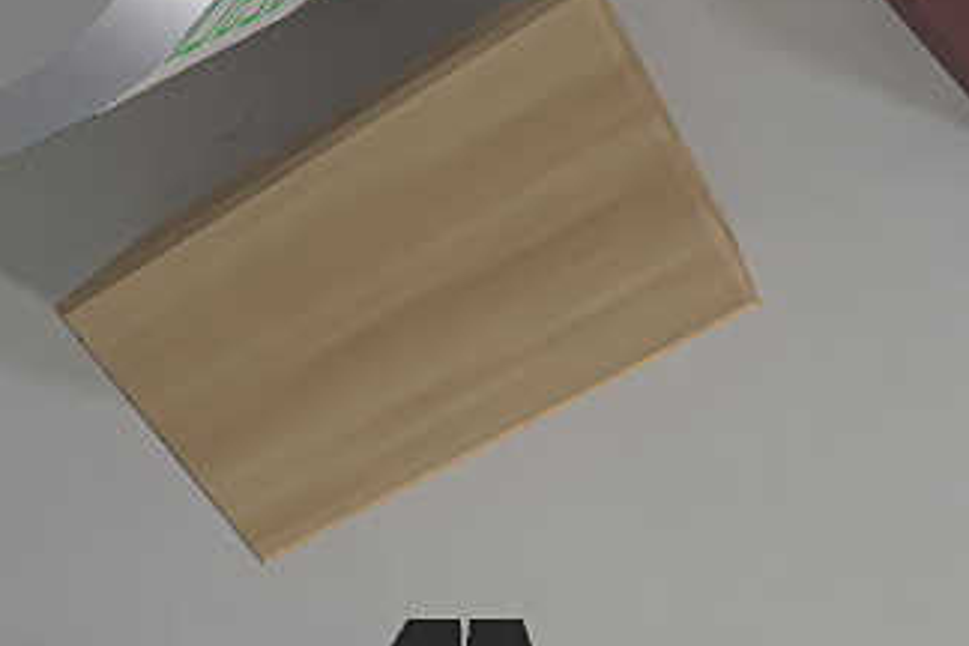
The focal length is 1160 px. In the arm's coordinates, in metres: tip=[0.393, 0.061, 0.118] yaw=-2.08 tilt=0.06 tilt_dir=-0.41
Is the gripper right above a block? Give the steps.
Block: at (420, 273)
Going straight down, the gripper lands at: (510, 353)
Offset right in the image ≈ -0.012 m
Offset up in the image ≈ 0.012 m
Image right, in the arm's axes = (cos(yaw), sin(yaw)) = (cos(-2.08), sin(-2.08)) = (-0.487, -0.873)
Image up, in the arm's axes = (-sin(yaw), cos(yaw)) = (0.873, -0.487)
Move = offset right × image right + offset up × image up = -0.012 × (-0.487, -0.873) + 0.012 × (0.873, -0.487) = (0.016, 0.005) m
Target = tip + move = (0.393, 0.061) + (0.016, 0.005) = (0.409, 0.066) m
Length of the move = √(0.016² + 0.005²) = 0.017 m
Lined up (within 0.02 m)? 0.017 < 0.02, so yes
